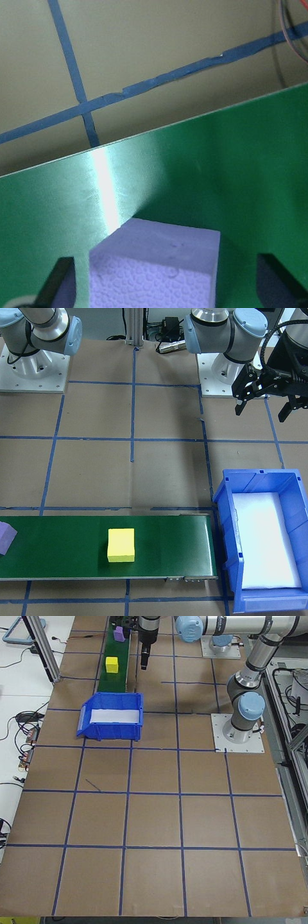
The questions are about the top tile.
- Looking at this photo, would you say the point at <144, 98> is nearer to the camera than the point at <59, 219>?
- no
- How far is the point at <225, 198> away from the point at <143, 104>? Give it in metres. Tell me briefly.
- Just about 0.122 metres.
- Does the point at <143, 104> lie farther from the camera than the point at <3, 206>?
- yes
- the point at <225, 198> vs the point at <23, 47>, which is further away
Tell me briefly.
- The more distant is the point at <23, 47>.
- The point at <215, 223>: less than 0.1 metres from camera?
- no
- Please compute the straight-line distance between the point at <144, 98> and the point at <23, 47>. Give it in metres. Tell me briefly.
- That's roughly 0.135 metres.
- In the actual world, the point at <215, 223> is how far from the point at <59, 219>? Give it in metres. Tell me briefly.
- Around 0.109 metres, point to point.
